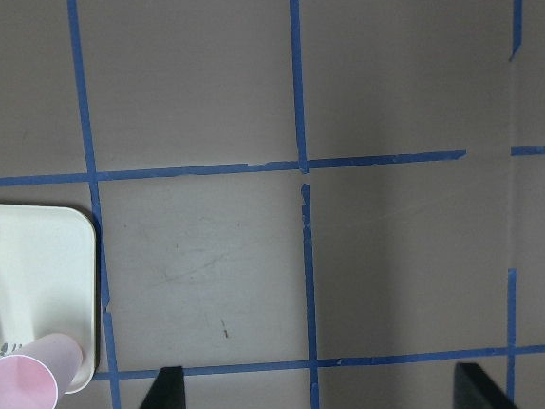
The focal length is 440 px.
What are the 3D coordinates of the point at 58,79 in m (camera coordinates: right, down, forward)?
(-0.237, -0.139, 0.496)

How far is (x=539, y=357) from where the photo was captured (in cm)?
52.4

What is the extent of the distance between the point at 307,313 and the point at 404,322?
0.118 meters

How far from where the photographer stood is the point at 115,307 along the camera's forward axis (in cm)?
52.4

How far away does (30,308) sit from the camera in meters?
0.522

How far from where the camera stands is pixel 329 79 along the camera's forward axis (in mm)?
491

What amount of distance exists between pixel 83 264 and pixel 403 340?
1.277 ft

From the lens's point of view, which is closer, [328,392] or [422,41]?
[422,41]

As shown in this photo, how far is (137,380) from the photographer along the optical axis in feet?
1.754

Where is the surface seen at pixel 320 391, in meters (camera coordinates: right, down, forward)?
(0.059, 0.229, 0.533)

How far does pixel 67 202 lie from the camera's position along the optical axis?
0.511 meters

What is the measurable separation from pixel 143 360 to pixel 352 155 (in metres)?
0.348

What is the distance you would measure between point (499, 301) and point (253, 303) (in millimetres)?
295

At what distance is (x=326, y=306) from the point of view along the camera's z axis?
521 millimetres

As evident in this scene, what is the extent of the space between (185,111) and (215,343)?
275 mm

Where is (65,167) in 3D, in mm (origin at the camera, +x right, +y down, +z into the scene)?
(-236, -41, 507)

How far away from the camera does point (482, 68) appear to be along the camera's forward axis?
1.599 feet

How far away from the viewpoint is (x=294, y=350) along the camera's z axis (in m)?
0.527

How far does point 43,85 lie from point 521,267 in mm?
589
